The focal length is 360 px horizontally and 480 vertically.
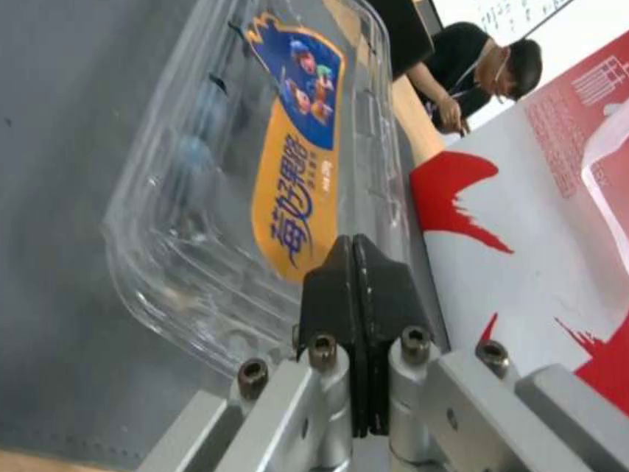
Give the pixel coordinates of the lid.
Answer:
[292, 154]

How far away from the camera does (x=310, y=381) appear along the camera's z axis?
0.082m

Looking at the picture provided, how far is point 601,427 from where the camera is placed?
0.222 ft

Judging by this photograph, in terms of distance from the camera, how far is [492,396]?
72 millimetres

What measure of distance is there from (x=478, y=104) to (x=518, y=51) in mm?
247

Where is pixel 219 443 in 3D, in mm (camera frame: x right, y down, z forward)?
(-21, 35, 81)

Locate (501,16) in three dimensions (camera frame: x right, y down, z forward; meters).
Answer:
(1.330, -1.167, 2.468)

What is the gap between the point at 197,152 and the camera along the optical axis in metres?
0.161

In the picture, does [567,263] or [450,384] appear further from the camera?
[567,263]

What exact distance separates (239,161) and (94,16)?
0.245ft

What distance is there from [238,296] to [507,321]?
0.264 metres

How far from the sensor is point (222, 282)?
15.6 centimetres

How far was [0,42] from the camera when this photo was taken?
110mm

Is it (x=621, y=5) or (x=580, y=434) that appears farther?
(x=621, y=5)

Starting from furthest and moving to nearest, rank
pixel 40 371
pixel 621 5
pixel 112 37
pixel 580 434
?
1. pixel 621 5
2. pixel 112 37
3. pixel 40 371
4. pixel 580 434

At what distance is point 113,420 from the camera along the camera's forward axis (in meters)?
0.103

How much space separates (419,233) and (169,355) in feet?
1.105

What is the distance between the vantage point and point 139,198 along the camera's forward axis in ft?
0.435
